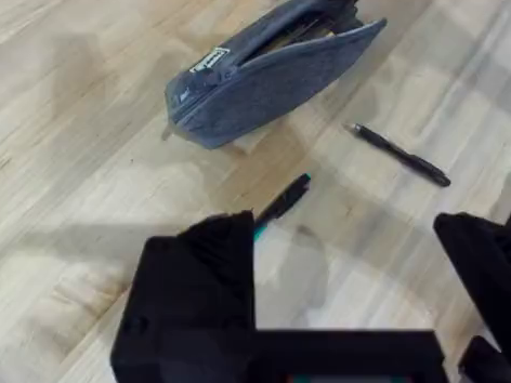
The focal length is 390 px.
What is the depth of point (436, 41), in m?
0.505
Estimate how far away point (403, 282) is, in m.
0.422
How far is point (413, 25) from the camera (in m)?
0.499
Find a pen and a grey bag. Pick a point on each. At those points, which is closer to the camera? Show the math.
Pen: at (378, 141), depth ≈ 44.1 cm
Grey bag: at (260, 75), depth ≈ 32.3 cm
Comparison: 32.3 < 44.1
Closer: grey bag
